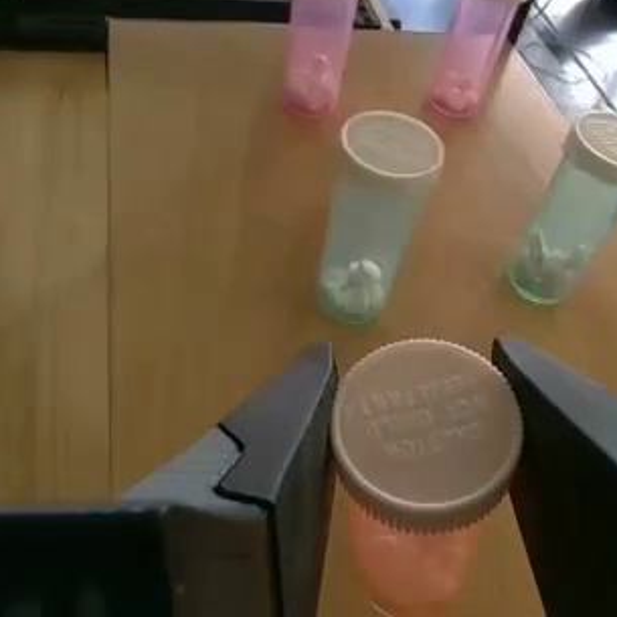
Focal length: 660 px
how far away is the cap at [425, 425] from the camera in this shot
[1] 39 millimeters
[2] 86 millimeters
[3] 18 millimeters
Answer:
2
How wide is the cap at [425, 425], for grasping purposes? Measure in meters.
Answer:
0.025 meters
